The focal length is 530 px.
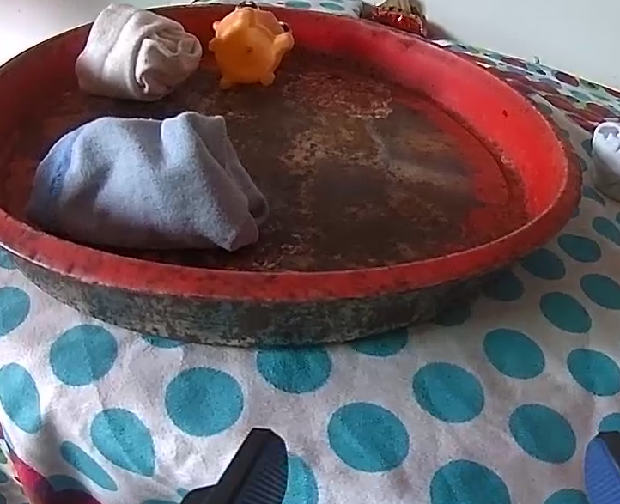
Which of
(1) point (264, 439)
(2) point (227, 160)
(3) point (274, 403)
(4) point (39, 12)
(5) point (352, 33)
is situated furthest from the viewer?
(4) point (39, 12)

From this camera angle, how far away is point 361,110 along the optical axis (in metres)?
0.341

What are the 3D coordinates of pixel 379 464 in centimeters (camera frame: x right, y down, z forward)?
(1.8, 6.2, 14.5)

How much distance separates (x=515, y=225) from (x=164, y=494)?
20.4cm

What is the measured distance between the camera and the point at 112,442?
0.152m

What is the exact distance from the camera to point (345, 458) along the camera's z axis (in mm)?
146

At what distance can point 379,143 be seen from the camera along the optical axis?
30.6cm

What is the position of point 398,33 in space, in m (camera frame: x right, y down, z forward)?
(0.060, -0.169, 0.378)

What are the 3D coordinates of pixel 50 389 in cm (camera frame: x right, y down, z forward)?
(-8.9, 4.2, 15.7)

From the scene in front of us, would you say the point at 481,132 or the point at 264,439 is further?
the point at 481,132

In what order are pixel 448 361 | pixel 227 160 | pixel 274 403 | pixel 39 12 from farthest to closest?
pixel 39 12 > pixel 227 160 > pixel 448 361 > pixel 274 403

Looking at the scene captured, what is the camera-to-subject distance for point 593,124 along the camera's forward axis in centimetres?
40.9

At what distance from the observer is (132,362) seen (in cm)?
16.5

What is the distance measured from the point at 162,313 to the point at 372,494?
0.080m

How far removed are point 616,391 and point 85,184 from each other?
220 mm

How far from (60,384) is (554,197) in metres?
0.209

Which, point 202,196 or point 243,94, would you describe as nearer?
point 202,196

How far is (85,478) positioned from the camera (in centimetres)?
17.7

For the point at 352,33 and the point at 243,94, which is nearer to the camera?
the point at 243,94

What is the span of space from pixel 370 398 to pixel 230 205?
0.082 metres

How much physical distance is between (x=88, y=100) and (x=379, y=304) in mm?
250

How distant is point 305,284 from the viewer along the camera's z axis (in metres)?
0.142

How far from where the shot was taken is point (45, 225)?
197 millimetres
